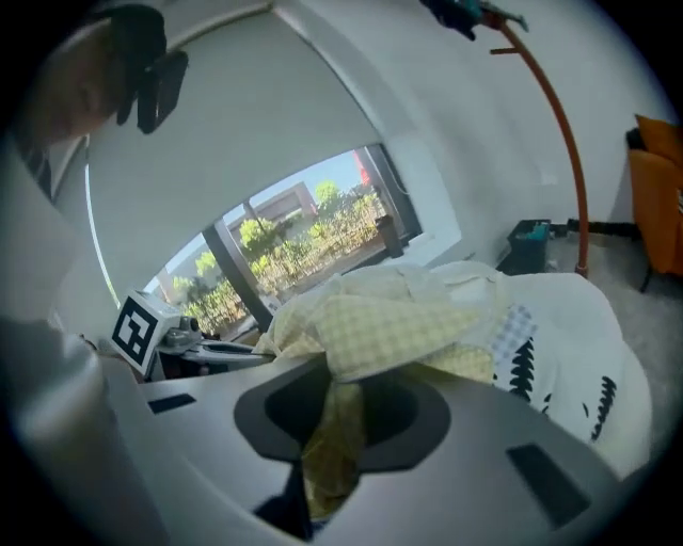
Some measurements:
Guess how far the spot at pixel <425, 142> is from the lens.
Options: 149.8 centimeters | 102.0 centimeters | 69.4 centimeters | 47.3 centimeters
47.3 centimeters
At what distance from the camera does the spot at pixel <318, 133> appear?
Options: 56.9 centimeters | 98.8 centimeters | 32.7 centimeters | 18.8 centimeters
56.9 centimeters
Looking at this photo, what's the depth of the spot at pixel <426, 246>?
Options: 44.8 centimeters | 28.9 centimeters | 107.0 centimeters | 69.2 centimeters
69.2 centimeters
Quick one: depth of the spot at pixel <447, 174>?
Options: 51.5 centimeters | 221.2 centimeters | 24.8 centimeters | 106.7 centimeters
51.5 centimeters
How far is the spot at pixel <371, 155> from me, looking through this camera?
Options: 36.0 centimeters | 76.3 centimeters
76.3 centimeters
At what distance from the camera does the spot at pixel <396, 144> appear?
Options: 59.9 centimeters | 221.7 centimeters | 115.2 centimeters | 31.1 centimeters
59.9 centimeters
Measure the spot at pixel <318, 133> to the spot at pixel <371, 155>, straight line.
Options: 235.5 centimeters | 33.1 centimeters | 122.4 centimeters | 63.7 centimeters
33.1 centimeters
